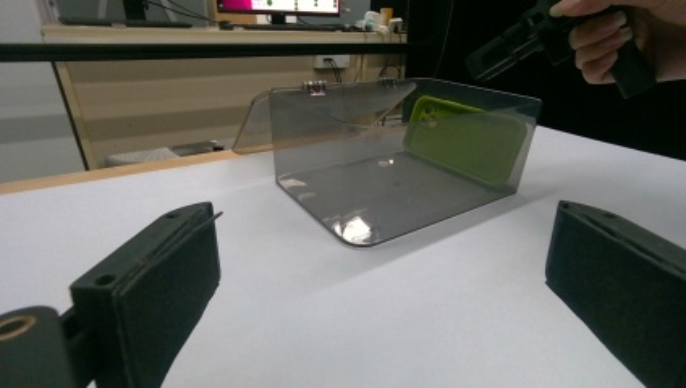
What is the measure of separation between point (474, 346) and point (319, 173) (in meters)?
0.17

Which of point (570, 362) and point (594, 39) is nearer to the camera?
point (570, 362)

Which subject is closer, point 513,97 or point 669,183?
point 513,97

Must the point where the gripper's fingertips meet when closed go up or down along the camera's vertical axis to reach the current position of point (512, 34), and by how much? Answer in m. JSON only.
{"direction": "up", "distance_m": 0.152}

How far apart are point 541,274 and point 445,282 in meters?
0.07

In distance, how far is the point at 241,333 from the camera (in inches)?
7.72

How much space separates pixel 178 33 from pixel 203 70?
0.15 metres

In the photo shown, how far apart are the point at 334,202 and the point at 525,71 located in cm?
129.8

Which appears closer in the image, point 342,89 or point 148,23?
point 342,89

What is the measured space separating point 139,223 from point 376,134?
21.5 cm

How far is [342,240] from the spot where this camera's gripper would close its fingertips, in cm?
17.5

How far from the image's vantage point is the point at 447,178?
0.29m

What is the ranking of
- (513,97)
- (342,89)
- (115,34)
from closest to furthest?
1. (513,97)
2. (342,89)
3. (115,34)

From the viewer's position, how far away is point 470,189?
0.32 m

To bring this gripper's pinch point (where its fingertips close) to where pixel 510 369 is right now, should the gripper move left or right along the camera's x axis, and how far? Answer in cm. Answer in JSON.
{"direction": "right", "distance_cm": 7.6}

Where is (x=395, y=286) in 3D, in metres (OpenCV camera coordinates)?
(0.036, 0.063, 0.236)

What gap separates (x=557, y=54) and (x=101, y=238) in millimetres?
430

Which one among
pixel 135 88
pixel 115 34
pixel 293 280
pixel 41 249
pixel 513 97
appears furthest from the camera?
pixel 135 88

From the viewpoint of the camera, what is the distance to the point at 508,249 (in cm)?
27.9

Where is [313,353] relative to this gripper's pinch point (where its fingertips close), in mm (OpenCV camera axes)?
(-26, 79, 73)

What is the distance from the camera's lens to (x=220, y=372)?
0.17 m

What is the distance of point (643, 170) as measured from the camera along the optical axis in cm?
45.5

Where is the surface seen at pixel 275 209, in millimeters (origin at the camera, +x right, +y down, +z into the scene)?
(-63, 15, 329)

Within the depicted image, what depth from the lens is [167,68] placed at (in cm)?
124.7

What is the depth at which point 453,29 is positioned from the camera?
1370 mm

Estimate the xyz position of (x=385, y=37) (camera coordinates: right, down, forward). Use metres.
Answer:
(0.203, -0.731, 1.643)

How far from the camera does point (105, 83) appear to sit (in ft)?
3.83
